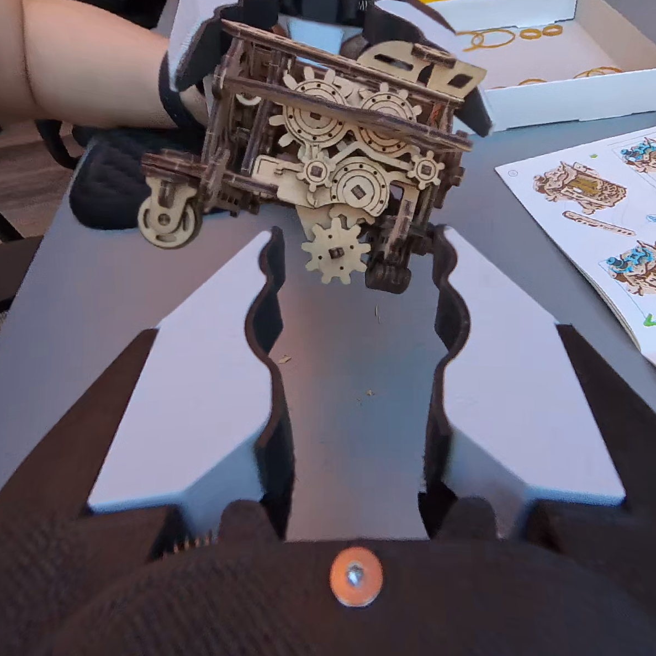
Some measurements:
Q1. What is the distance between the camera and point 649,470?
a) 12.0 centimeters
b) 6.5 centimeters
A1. b) 6.5 centimeters

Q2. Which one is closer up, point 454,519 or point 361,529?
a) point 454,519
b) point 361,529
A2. a) point 454,519

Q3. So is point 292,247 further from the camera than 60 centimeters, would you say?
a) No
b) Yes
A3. a) No

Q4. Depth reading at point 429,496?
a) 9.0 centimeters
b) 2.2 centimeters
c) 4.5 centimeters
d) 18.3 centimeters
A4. d) 18.3 centimeters

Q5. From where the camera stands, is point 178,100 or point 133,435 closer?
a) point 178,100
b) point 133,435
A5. b) point 133,435

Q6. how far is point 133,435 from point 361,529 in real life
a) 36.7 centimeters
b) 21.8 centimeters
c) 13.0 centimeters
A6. c) 13.0 centimeters

